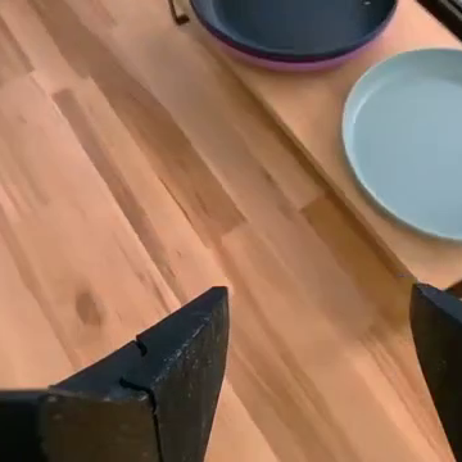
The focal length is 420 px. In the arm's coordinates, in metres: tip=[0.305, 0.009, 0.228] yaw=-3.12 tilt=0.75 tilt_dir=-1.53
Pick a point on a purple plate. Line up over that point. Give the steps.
Purple plate: at (300, 66)
Going straight down, the gripper lands at: (301, 371)
Gap right in the image ≈ -0.001 m
Gap up in the image ≈ 0.252 m
Image right, in the arm's axes = (cos(yaw), sin(yaw)) = (cos(-3.12), sin(-3.12)) = (-1.000, -0.022)
Image up, in the arm's axes = (-sin(yaw), cos(yaw)) = (0.022, -1.000)
Move = gap right * image right + gap up * image up = -0.001 * (-1.000, -0.022) + 0.252 * (0.022, -1.000) = (0.007, -0.252) m
Goal = tip + move = (0.305, 0.009) + (0.007, -0.252) = (0.312, -0.243) m
Length of the move = sqrt(0.007^2 + (-0.252)^2) = 0.252 m
Already lined up (within 0.02 m)? 0.252 >= 0.02, so no
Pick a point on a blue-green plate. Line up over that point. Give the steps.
Blue-green plate: at (453, 141)
Going straight down, the gripper lands at: (301, 371)
Gap right in the image ≈ 0.131 m
Gap up in the image ≈ 0.186 m
Image right, in the arm's axes = (cos(yaw), sin(yaw)) = (cos(-3.12), sin(-3.12)) = (-1.000, -0.022)
Image up, in the arm's axes = (-sin(yaw), cos(yaw)) = (0.022, -1.000)
Move = gap right * image right + gap up * image up = 0.131 * (-1.000, -0.022) + 0.186 * (0.022, -1.000) = (-0.127, -0.189) m
Goal = tip + move = (0.305, 0.009) + (-0.127, -0.189) = (0.178, -0.180) m
Length of the move = sqrt((-0.127)^2 + (-0.189)^2) = 0.228 m
Already lined up (within 0.02 m)? 0.228 >= 0.02, so no
